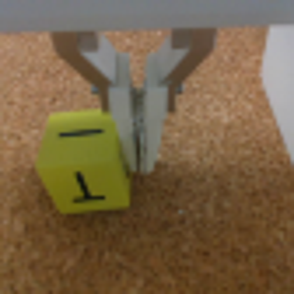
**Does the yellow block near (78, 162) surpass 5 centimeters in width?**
no

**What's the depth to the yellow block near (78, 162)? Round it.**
14 centimeters

